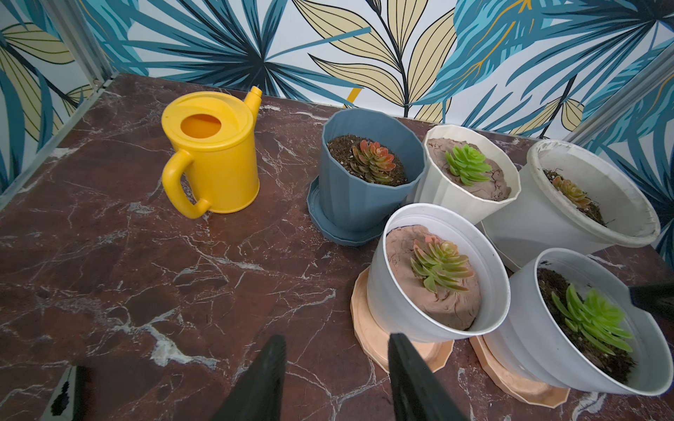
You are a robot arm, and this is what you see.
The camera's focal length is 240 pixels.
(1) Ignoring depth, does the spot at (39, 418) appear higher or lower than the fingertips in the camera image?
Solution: Lower
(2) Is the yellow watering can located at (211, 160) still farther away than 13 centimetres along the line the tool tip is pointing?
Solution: Yes
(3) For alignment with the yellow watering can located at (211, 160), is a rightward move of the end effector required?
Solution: No
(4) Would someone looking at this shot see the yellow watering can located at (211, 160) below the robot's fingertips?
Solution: No
